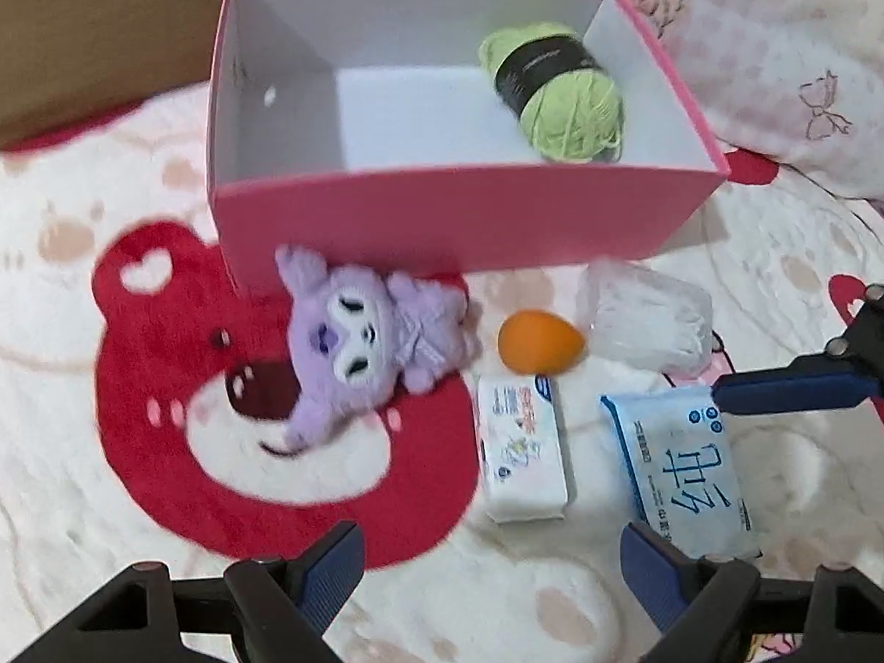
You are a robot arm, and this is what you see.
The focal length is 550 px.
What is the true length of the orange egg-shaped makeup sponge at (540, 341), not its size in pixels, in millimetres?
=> I'd put the orange egg-shaped makeup sponge at (540, 341) at 56 millimetres.
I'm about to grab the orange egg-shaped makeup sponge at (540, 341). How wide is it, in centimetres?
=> Somewhere near 3.9 centimetres.
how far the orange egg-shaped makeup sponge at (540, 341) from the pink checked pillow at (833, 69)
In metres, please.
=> About 0.408 metres apart.
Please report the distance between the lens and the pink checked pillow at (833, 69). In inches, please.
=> 14.3 inches from the camera.
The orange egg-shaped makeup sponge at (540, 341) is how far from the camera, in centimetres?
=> Maybe 31.1 centimetres.
